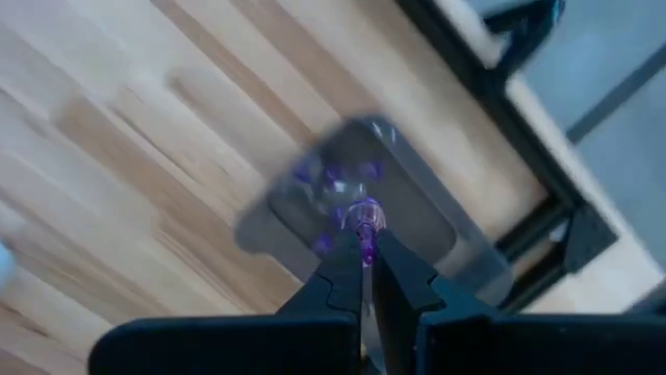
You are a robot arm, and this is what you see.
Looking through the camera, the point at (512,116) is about 29.6 centimetres away.
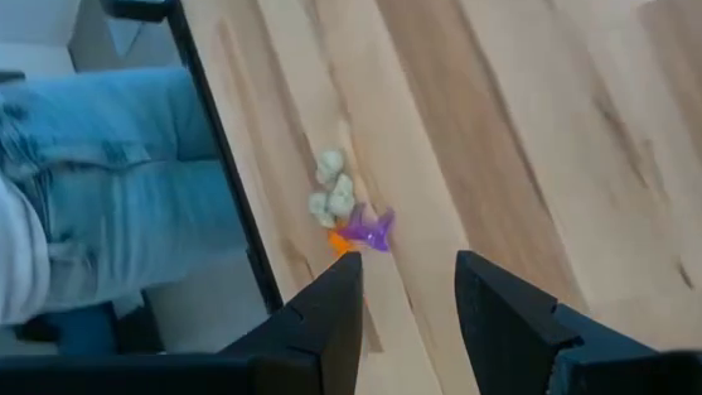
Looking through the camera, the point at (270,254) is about 33.4 centimetres away.
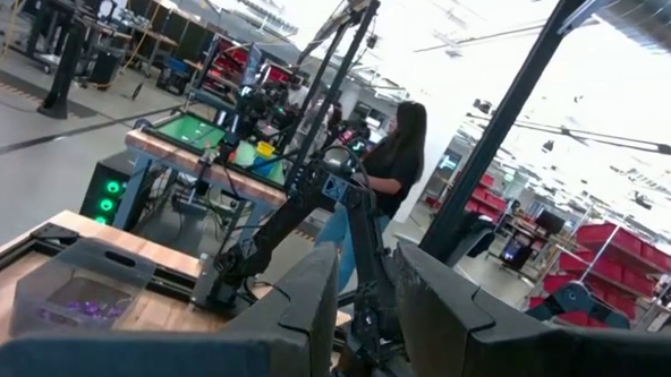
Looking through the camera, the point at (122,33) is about 462.8 centimetres away.
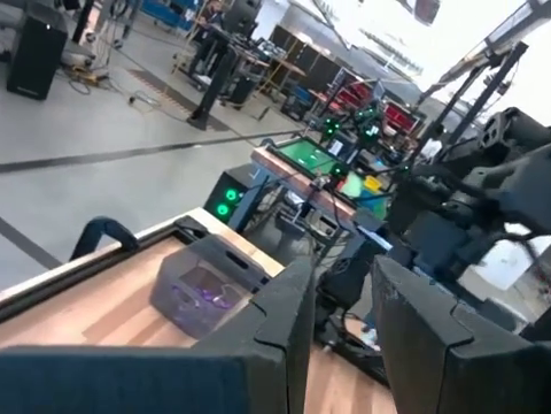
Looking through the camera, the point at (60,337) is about 52.3 centimetres away.
